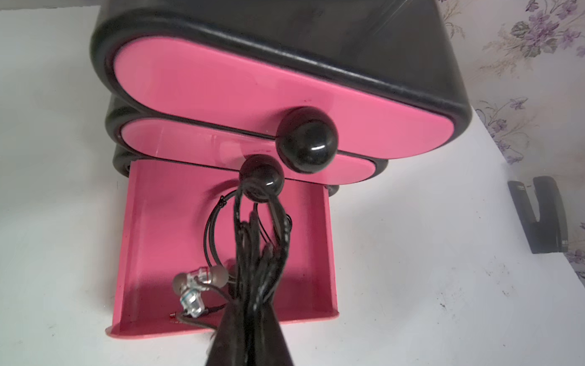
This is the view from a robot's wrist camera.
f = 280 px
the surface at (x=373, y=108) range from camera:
5.5 in
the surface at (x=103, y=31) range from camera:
3.6 in
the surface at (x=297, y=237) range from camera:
11.2 in
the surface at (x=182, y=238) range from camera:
9.2 in
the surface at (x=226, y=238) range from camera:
9.9 in
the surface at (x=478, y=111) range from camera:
23.8 in
